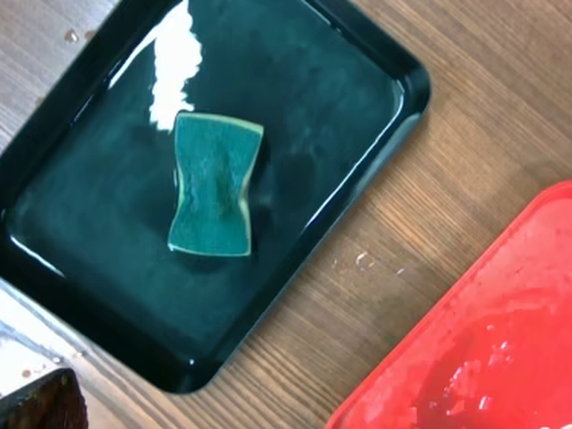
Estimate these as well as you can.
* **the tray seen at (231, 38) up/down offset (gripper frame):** up: 36 millimetres
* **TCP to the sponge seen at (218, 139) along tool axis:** 233 millimetres
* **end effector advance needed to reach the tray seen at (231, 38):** 288 millimetres
